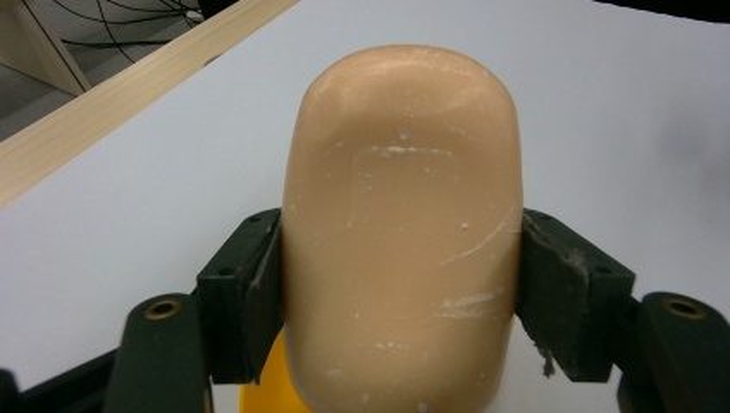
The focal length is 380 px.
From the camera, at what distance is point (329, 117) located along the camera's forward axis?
0.261ft

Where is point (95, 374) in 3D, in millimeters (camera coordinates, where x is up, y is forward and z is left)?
(-28, 62, 45)

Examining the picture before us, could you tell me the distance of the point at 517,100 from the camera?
30.0cm

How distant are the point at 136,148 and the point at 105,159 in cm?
1.9

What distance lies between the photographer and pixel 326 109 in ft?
0.262

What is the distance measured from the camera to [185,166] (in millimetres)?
244

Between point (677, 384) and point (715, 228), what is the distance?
0.242m

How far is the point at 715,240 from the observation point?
0.715 ft

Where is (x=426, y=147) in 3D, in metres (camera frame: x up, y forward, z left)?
(0.013, 0.078, -0.013)

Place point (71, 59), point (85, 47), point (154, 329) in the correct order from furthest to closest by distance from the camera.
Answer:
point (85, 47) → point (71, 59) → point (154, 329)

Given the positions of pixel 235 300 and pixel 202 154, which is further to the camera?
pixel 202 154

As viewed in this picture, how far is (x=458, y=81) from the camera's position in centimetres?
7.9

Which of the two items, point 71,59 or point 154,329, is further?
point 71,59

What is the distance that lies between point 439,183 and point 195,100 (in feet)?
0.876

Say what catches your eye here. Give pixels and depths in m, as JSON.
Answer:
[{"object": "beige block", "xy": [402, 233], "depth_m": 0.079}]

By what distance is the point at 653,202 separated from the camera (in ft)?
0.771

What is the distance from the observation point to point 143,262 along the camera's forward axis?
19.8 cm
